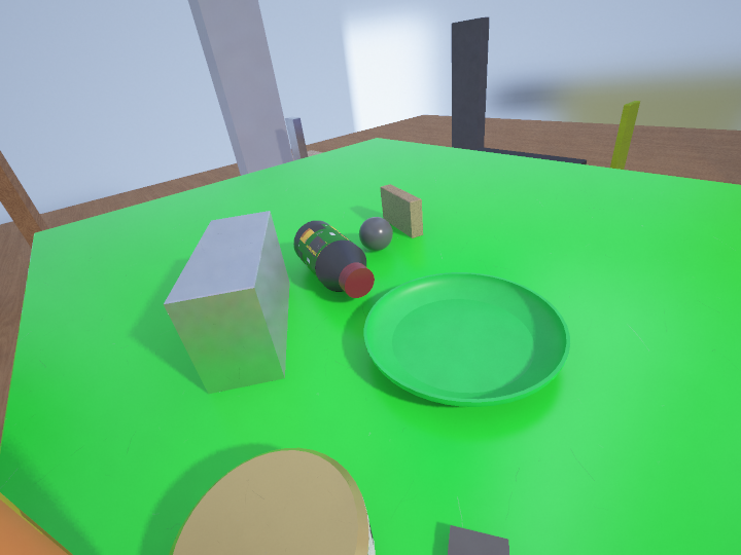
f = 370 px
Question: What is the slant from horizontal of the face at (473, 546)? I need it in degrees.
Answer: 0°

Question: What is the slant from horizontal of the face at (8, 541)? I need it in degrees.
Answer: 90°

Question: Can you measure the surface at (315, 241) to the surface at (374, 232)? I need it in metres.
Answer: 0.075 m

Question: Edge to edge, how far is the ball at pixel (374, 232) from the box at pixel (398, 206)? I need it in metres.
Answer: 0.027 m

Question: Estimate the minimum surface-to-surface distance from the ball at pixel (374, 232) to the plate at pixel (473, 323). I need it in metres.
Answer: 0.091 m

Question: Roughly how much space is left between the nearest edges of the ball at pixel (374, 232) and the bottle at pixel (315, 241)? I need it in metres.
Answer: 0.023 m

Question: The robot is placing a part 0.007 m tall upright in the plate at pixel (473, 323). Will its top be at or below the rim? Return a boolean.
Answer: True

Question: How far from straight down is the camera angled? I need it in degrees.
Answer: 59°

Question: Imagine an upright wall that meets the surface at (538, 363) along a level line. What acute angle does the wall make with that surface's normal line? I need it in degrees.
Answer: 22°

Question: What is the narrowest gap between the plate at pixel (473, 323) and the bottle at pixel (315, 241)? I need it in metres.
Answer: 0.020 m

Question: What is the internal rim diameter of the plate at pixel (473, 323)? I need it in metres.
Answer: 0.143 m

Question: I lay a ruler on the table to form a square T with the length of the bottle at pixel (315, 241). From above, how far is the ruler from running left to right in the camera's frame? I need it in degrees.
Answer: 25°

